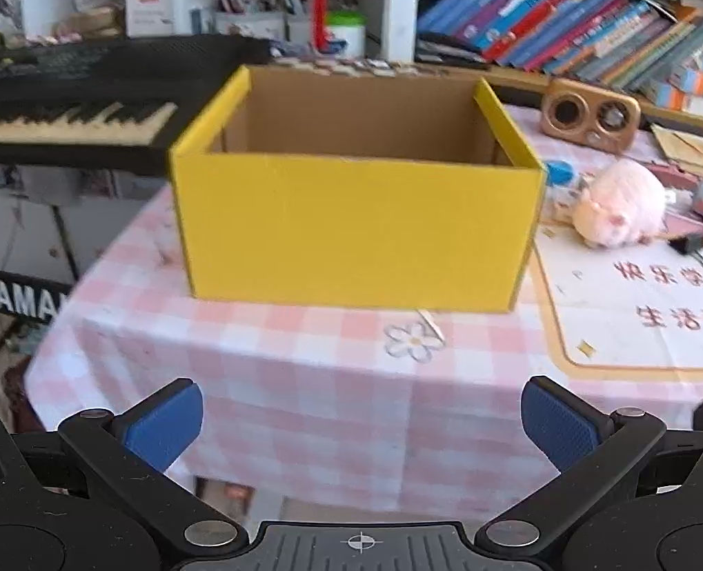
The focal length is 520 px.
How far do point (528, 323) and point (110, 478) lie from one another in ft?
1.111

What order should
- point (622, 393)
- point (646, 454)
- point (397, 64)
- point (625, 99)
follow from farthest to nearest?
point (397, 64) → point (625, 99) → point (622, 393) → point (646, 454)

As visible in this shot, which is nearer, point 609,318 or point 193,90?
point 609,318

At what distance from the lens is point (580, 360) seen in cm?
33.7

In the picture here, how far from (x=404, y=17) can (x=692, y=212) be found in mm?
508

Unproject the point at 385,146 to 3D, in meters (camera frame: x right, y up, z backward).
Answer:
(0.034, 0.141, -0.509)

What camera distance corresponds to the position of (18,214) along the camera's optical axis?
1.135 m

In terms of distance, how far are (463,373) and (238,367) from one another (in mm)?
151

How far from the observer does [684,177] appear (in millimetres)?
604

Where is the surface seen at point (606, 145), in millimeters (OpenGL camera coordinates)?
(352, 190, -632)

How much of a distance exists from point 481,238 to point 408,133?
20.9 cm

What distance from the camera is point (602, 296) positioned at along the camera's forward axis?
0.392 m

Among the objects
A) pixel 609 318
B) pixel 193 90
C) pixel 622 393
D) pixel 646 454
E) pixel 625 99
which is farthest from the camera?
pixel 193 90

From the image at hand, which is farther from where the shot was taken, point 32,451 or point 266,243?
point 266,243

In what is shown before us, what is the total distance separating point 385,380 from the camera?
0.328 metres

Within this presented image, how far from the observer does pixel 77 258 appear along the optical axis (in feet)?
3.946

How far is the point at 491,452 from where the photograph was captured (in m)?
0.357

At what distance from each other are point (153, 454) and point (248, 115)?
432 mm

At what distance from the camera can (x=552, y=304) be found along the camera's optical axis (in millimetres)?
384

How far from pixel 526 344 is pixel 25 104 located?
2.647 feet

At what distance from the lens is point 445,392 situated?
0.327 metres

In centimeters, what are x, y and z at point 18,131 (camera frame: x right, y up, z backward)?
(-49.1, 21.9, -61.8)

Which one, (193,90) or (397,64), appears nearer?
(193,90)
